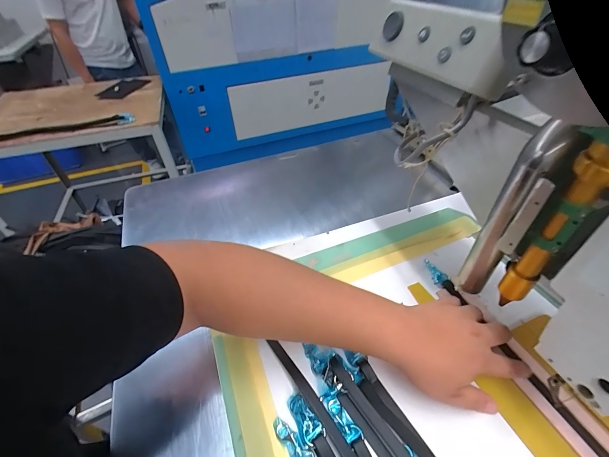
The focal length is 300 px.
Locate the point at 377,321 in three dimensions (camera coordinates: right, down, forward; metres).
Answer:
(0.074, 0.094, 0.301)

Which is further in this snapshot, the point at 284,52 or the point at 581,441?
the point at 284,52

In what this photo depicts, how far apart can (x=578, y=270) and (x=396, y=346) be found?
16.1cm

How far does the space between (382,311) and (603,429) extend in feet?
0.815

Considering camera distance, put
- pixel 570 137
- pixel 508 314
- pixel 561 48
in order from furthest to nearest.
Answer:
pixel 508 314 > pixel 570 137 > pixel 561 48

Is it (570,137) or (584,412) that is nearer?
(570,137)

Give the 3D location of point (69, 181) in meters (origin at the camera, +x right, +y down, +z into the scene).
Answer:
(-1.499, -0.298, 1.894)

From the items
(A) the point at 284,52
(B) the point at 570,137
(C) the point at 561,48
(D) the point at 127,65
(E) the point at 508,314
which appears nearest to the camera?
(C) the point at 561,48

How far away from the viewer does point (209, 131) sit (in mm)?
1700

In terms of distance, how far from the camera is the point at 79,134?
1.116 meters

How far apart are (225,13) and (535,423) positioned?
62.24 inches

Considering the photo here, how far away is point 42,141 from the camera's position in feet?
3.547

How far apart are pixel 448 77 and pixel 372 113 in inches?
68.20

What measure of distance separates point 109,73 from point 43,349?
2.020m

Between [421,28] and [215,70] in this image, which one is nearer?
[421,28]

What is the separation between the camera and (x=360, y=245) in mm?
505

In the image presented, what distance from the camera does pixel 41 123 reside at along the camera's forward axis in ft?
4.004

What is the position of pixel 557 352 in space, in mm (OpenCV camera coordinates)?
(228, 112, 268)

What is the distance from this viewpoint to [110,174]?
204.3 cm

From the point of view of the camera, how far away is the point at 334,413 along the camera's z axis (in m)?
0.323

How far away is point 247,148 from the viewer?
1842 millimetres

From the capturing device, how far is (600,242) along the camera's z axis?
8.33 inches

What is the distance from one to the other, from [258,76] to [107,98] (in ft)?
2.369
